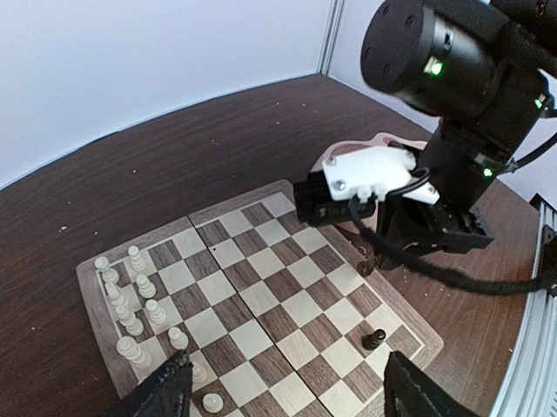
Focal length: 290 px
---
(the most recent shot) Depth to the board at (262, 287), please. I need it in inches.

It's about 11.0 inches away.

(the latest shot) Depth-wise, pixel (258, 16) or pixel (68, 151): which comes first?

Should be pixel (68, 151).

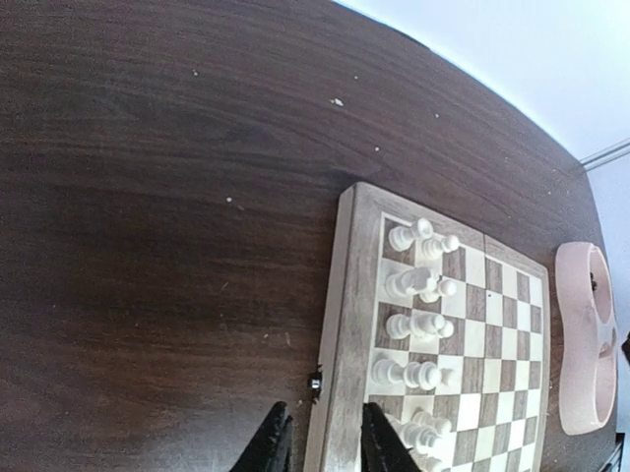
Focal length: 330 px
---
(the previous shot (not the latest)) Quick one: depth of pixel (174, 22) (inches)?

Approximately 17.2 inches.

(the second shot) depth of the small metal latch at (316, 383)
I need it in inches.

Somewhere near 7.8 inches.

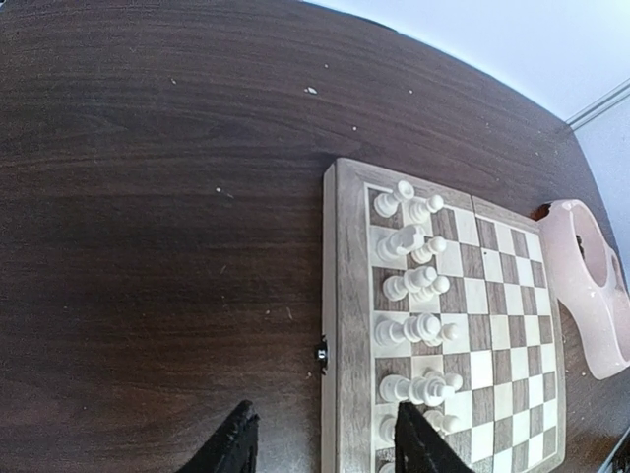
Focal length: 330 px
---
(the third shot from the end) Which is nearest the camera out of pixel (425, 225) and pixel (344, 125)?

Pixel (425, 225) is nearer.

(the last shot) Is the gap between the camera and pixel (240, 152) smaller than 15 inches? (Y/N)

Y

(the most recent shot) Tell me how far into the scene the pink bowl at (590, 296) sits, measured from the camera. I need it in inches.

13.1 inches or so.

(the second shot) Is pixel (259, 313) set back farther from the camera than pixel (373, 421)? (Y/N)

Y

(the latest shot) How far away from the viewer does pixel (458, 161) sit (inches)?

Pixel (458, 161) sits about 13.8 inches away.

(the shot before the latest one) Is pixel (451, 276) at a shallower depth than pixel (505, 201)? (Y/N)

Y

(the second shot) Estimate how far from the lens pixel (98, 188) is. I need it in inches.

Somewhere near 6.7 inches.

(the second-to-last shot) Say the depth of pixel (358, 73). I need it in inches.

The depth is 12.1 inches.

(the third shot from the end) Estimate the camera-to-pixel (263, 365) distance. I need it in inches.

Estimated at 9.0 inches.

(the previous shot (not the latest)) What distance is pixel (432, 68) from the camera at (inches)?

That's 15.1 inches.

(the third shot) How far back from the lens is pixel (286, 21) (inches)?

The depth is 12.5 inches.

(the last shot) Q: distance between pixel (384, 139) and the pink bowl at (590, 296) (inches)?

Just about 13.1 inches.

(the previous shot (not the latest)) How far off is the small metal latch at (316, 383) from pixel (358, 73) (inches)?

11.3 inches or so.

